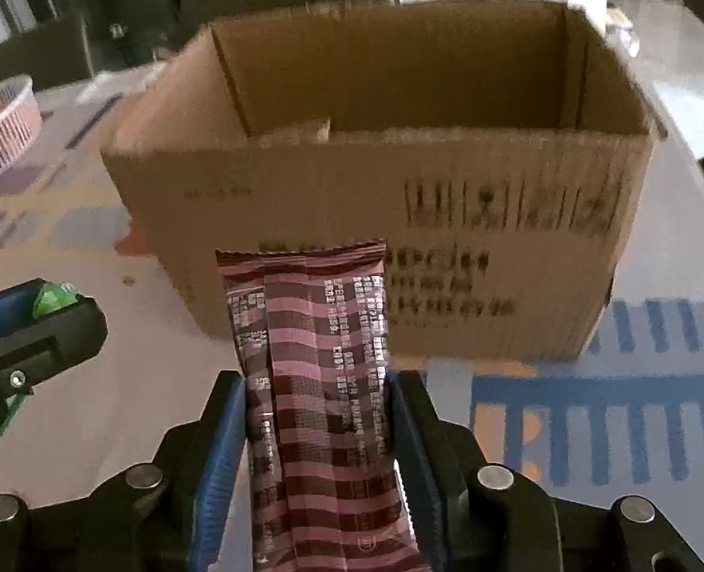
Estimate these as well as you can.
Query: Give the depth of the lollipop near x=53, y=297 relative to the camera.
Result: 5.5 in
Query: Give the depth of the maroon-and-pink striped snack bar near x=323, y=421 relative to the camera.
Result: 4.4 in
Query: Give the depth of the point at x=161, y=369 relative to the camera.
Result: 11.6 in
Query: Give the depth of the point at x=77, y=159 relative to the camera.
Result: 20.0 in
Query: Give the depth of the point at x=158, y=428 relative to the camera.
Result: 10.5 in
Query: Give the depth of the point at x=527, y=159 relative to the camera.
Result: 6.1 in
